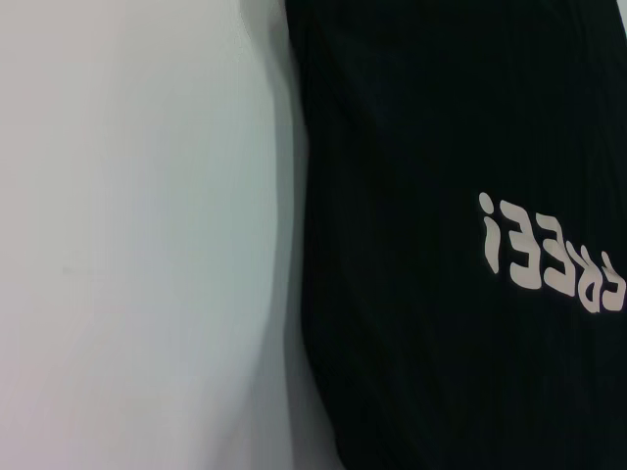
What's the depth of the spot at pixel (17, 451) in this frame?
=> 15.2 centimetres.
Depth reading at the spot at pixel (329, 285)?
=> 23.4 centimetres.
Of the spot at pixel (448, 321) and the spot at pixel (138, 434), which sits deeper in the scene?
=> The spot at pixel (448, 321).
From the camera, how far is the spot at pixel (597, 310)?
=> 39.6 centimetres.
